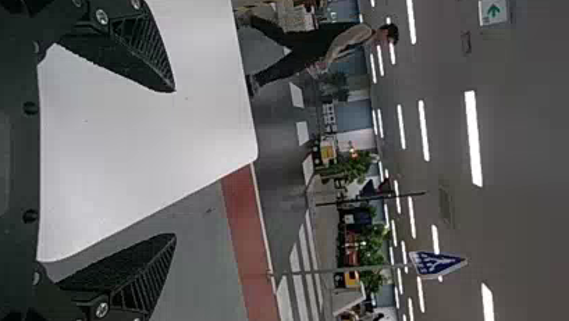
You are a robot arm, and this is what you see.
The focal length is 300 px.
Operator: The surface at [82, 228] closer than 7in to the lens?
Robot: Nope.
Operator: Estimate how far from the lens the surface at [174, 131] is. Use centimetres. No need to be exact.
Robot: 43cm.
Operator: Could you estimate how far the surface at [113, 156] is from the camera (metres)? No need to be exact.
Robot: 0.31m.
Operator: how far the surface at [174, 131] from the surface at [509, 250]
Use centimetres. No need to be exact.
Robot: 416cm.
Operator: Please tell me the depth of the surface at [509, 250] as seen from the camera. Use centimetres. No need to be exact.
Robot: 337cm.
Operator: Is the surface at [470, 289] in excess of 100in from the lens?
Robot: Yep.
